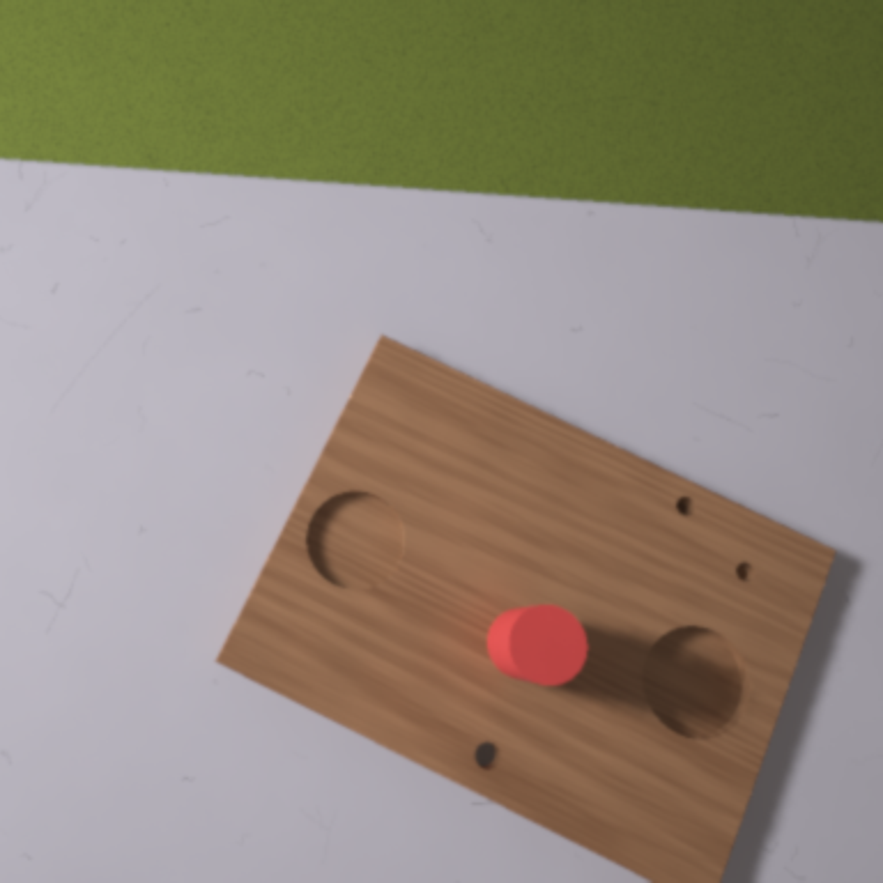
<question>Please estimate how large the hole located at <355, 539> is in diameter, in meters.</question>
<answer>0.03 m</answer>
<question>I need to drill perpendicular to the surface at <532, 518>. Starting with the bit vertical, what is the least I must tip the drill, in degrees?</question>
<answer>0°</answer>
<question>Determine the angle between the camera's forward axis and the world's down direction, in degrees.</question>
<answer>15°</answer>
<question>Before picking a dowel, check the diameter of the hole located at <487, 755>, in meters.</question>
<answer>0.01 m</answer>
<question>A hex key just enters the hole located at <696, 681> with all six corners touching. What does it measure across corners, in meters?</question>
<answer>0.04 m</answer>
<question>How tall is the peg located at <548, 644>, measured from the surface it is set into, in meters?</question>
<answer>0.03 m</answer>
